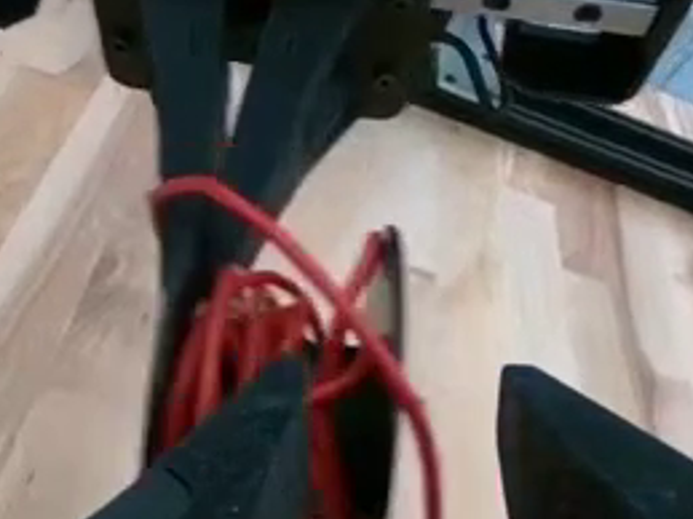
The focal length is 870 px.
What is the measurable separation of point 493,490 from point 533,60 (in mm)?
253

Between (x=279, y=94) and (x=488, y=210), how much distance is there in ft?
1.40

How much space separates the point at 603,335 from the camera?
20.62 inches

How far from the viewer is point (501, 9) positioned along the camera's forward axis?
19.2 cm

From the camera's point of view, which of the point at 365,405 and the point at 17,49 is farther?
the point at 17,49

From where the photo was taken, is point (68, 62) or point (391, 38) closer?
point (391, 38)

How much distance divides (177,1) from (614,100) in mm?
110

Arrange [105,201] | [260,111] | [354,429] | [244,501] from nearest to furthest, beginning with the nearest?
[244,501], [354,429], [260,111], [105,201]

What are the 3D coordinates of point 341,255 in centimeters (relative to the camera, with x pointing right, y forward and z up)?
(-0.3, 48.7, 0.2)

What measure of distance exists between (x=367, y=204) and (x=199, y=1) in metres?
0.37

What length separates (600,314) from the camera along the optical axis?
0.54 meters

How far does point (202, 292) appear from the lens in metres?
0.14

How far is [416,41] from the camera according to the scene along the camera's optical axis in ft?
0.60

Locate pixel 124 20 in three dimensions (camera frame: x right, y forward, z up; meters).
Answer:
(-0.048, 0.185, 0.052)

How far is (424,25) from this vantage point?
0.594 feet

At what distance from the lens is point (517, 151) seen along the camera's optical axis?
25.09 inches

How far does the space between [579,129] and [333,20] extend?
20.76 inches

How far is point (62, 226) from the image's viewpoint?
16.77 inches

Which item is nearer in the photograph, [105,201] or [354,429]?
[354,429]

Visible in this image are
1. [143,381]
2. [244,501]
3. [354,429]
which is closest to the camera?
[244,501]

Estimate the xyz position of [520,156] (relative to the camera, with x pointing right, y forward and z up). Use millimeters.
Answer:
(126, 633, 75)

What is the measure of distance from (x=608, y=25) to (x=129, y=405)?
0.26 m

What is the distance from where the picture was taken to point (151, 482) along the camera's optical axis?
2.80 inches
